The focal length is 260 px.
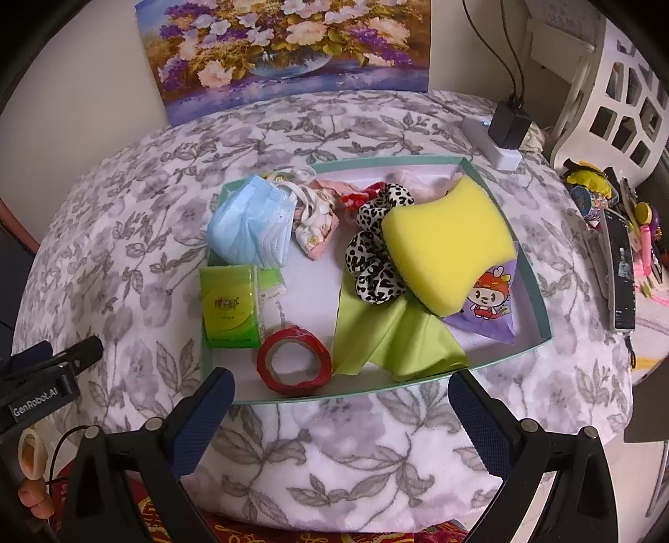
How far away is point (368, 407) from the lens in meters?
0.183

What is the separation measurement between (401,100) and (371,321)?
1.450ft

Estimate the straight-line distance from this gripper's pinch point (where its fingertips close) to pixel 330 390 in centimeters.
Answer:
6.9

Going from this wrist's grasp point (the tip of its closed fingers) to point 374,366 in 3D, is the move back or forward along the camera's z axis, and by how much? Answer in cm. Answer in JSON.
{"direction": "forward", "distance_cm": 6.6}

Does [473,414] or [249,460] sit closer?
[473,414]

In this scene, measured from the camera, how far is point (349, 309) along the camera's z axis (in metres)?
0.213

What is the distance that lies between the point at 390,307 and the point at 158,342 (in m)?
0.229

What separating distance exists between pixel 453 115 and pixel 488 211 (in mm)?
336

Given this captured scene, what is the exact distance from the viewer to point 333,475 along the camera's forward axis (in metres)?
0.162

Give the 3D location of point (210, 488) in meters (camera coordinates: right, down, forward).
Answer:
(-0.111, 0.168, 0.154)

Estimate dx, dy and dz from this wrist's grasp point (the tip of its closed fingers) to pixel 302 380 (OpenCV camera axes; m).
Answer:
(-0.029, 0.032, 0.064)

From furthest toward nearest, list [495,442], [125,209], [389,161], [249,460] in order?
[125,209]
[389,161]
[249,460]
[495,442]

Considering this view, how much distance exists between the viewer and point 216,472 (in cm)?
16.2

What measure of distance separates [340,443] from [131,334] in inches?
9.85

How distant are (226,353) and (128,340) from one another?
14.0 cm

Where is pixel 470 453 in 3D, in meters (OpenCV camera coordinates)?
(0.105, 0.128, 0.157)

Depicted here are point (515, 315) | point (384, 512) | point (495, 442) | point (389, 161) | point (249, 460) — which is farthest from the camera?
point (389, 161)

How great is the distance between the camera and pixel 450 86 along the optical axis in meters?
0.405

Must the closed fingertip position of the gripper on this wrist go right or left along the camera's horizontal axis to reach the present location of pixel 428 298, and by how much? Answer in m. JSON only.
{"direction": "right", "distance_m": 0.054}

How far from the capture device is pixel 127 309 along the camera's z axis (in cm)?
23.2

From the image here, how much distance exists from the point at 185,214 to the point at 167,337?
0.541 feet

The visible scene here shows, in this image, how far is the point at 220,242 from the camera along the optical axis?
0.639 feet

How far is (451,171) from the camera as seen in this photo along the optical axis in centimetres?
27.4

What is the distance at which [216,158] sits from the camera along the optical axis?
33.0 centimetres

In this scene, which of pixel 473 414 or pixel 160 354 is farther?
pixel 160 354

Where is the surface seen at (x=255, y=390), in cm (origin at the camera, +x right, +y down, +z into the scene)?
(-6.8, 7.9, 19.1)

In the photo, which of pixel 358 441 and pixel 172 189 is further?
pixel 172 189
